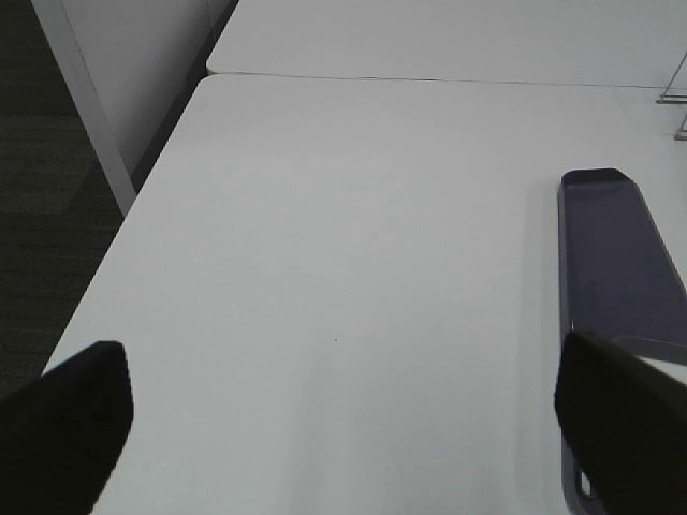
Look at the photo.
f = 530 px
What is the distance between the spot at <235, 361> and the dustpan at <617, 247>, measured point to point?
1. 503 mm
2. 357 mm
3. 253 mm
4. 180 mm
2
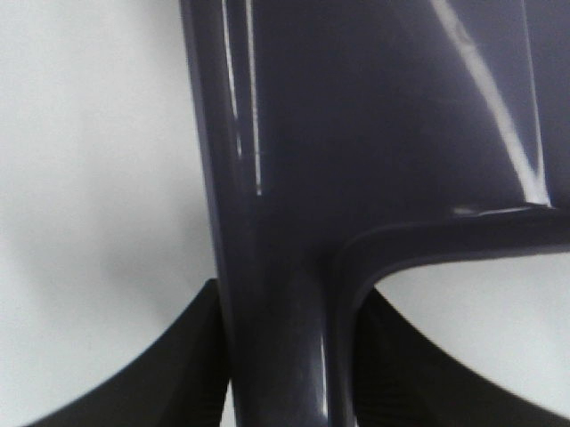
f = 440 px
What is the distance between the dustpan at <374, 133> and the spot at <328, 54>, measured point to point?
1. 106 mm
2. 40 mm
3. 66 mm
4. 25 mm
4
